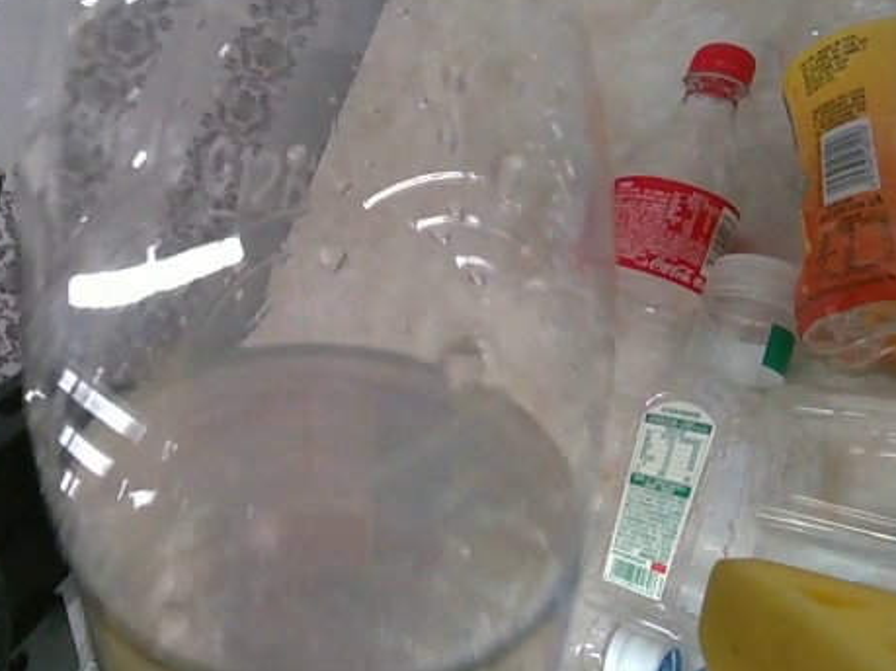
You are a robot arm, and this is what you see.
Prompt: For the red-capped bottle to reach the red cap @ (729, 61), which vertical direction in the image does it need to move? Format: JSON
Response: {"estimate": "up"}

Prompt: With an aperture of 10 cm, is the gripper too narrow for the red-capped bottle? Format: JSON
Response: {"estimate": false}

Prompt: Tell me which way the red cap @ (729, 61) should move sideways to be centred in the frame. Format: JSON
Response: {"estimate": "left"}

